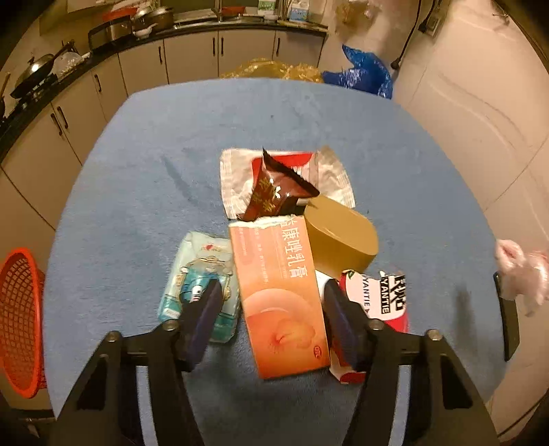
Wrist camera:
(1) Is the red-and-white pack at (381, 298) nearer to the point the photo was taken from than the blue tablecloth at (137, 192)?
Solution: yes
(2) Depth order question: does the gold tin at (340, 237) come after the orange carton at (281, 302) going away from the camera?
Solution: yes
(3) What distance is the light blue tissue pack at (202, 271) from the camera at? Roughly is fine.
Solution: 0.14 metres
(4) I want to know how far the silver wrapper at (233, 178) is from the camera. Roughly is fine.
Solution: 0.20 metres
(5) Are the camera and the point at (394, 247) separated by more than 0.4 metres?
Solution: no
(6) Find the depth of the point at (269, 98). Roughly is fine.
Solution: 0.33 metres
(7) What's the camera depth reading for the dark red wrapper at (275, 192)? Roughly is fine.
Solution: 0.15 metres
